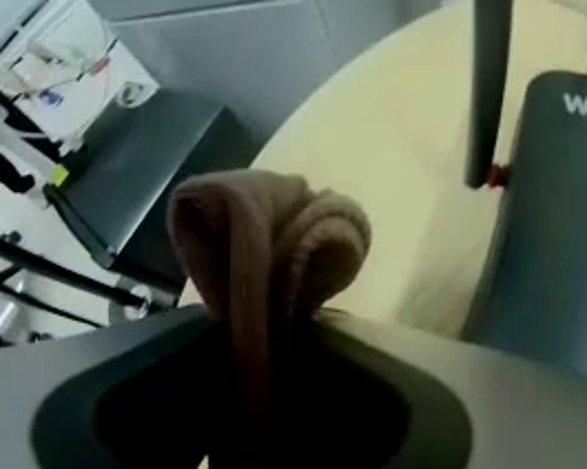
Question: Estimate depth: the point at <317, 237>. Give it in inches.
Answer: 3.8 inches

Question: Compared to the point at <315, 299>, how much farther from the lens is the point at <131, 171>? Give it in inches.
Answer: 22.3 inches

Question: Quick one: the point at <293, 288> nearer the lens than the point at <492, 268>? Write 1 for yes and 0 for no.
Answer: 1

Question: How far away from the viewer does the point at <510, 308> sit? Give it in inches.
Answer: 4.4 inches

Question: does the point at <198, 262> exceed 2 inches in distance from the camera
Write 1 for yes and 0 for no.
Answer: 1

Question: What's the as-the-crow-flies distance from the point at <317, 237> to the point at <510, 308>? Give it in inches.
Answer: 3.0 inches

